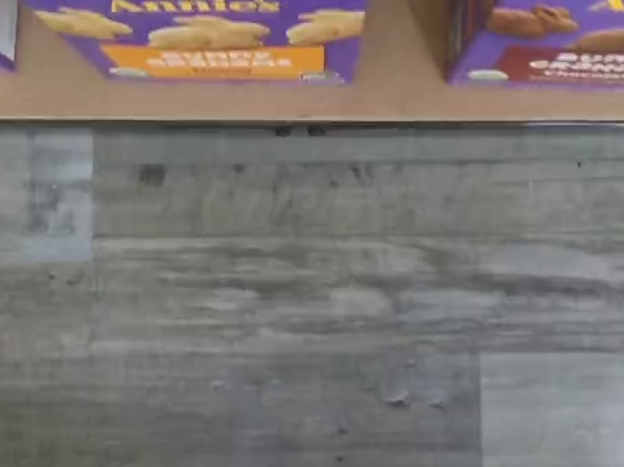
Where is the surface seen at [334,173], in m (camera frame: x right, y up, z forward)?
(0.014, 0.039, 0.527)

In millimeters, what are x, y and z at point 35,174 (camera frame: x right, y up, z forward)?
(-178, 38, 527)

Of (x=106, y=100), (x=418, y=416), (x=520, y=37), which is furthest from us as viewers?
(x=418, y=416)

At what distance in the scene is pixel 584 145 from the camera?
0.527 m

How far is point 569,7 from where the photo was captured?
0.324 m

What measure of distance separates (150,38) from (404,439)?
11.63 inches

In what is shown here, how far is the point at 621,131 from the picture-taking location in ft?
1.729

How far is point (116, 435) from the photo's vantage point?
51.7 centimetres

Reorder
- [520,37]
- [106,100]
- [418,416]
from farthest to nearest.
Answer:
[418,416] > [106,100] > [520,37]

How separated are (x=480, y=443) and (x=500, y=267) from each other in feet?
0.366

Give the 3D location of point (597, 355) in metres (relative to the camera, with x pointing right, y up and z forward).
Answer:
(0.181, -0.077, 0.518)

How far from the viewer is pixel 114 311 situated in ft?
1.711

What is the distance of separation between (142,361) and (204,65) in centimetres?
20.6

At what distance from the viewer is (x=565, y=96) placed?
1.501 ft

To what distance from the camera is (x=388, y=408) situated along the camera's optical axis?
517 mm

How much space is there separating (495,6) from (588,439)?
30.6 centimetres

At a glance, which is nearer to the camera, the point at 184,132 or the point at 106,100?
the point at 106,100

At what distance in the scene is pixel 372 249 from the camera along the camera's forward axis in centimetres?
52.3

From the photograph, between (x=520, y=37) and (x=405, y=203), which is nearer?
(x=520, y=37)

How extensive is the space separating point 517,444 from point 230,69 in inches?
11.55

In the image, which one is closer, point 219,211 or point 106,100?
point 106,100

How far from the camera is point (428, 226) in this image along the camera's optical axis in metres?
0.524

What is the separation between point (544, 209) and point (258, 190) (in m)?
0.185
